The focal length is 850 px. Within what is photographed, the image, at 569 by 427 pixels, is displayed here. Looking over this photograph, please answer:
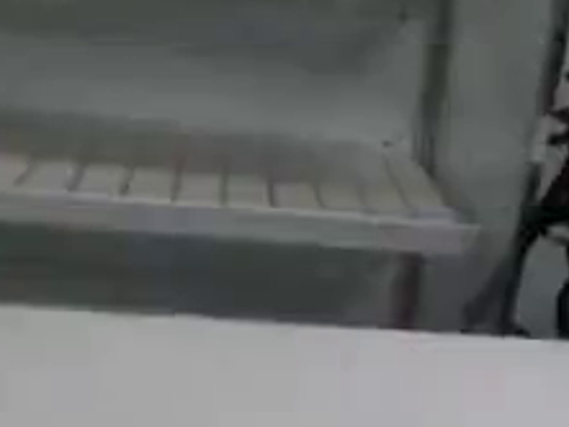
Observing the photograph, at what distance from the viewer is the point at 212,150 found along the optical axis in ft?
4.00

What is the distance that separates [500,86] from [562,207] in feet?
1.23

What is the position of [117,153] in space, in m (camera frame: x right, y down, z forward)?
(-0.212, -0.074, 1.147)

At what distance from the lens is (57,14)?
129.0 centimetres

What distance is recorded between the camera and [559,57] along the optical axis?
0.88 meters

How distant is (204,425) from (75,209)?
0.57 meters

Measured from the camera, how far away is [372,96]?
1.34 metres

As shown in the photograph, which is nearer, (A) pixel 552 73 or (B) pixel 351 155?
(A) pixel 552 73

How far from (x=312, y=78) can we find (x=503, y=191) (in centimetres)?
46.5

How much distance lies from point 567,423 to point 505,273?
0.48m

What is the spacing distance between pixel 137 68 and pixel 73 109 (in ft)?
0.37

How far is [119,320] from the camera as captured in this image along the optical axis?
534 millimetres

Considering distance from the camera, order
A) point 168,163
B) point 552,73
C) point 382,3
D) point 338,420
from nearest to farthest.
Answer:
point 338,420 < point 552,73 < point 168,163 < point 382,3

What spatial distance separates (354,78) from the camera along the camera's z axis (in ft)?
4.38

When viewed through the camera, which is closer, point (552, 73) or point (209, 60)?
point (552, 73)

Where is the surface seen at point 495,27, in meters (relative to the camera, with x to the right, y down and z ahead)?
(0.258, -0.224, 1.040)

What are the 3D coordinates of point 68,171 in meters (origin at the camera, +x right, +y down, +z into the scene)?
(-0.251, -0.047, 1.052)

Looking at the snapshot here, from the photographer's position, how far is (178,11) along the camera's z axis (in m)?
1.30

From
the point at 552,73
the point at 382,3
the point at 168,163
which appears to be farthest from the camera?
the point at 382,3

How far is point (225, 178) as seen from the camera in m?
1.09

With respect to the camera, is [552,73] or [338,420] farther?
[552,73]

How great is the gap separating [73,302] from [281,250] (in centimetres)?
33.3

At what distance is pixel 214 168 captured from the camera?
3.721 ft
